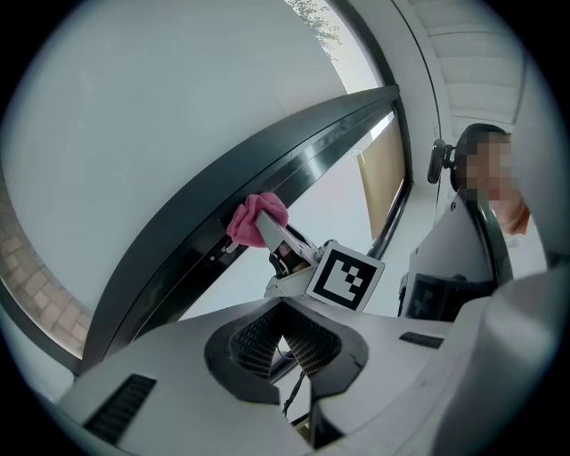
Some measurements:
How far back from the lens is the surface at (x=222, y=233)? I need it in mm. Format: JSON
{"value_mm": 237}
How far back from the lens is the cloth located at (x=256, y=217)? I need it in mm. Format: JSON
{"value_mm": 231}
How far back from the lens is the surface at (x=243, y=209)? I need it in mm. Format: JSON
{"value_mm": 228}
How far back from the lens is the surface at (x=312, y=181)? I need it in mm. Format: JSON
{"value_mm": 327}
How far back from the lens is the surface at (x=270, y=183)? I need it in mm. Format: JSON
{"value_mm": 264}
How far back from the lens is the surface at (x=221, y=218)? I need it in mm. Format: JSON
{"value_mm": 229}
